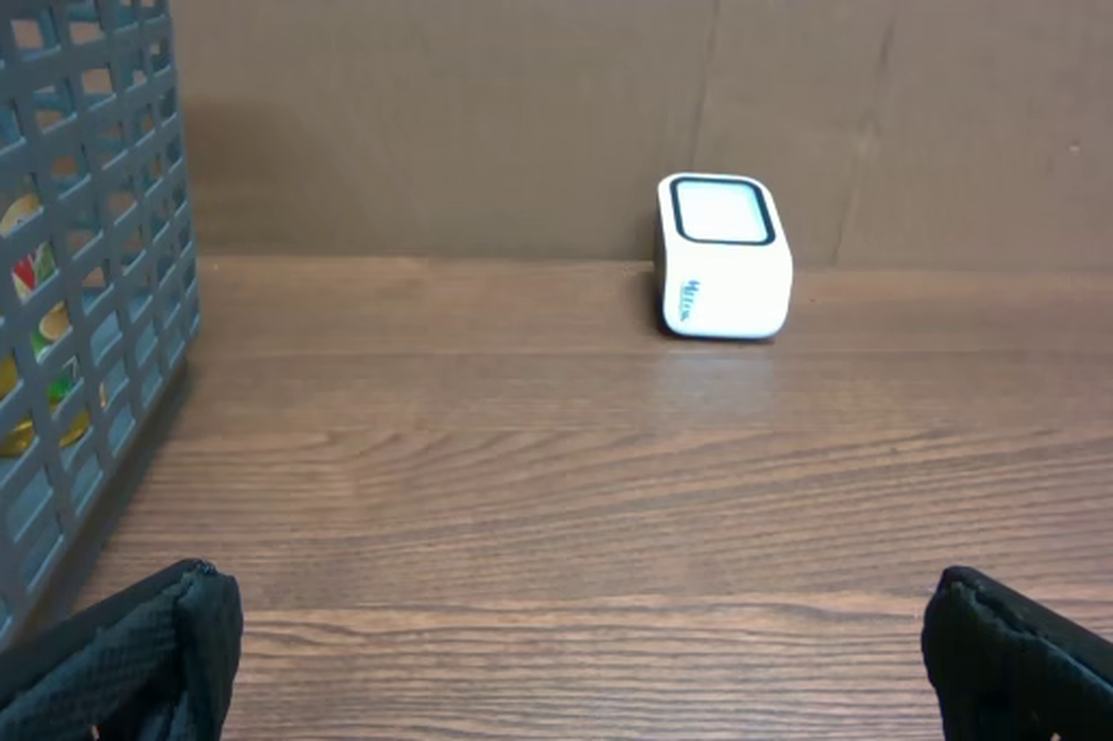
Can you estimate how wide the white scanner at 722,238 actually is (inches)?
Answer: 3.7 inches
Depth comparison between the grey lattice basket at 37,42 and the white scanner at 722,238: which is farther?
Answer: the white scanner
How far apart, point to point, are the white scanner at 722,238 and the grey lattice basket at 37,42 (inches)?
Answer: 15.5 inches
